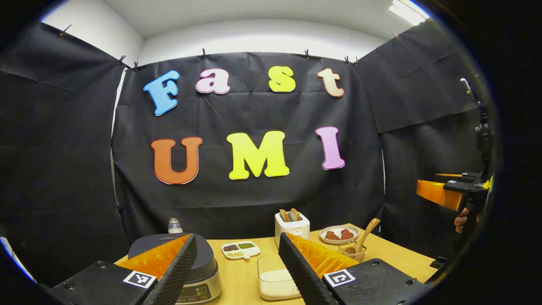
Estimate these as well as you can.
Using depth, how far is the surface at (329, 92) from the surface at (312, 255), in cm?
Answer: Best guess: 116.1 centimeters.
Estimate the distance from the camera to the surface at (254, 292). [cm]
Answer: That's 32.8 centimeters.
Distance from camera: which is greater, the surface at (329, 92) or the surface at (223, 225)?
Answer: My answer is the surface at (329, 92).
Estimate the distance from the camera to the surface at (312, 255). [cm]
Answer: It's about 9.8 centimeters away.
